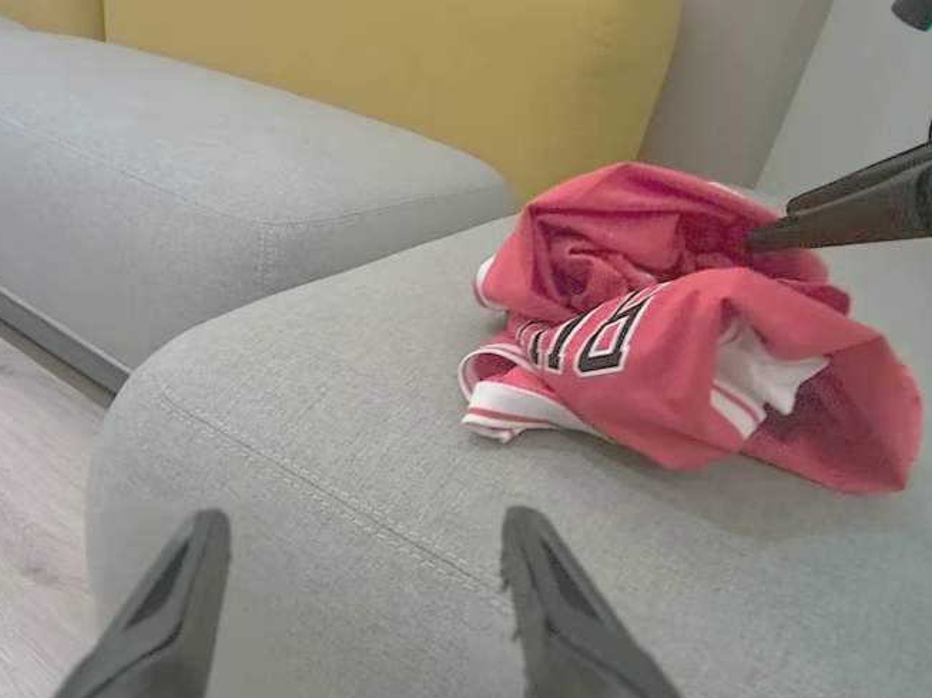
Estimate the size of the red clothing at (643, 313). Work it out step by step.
Real size ≈ 20.1 cm
Edge pixels: (473, 285), (897, 357)
Size in pixels = √((897 − 473)² + (357 − 285)²) = 430 px
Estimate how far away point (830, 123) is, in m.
1.171
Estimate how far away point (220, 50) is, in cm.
137.1
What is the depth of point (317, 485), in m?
0.355
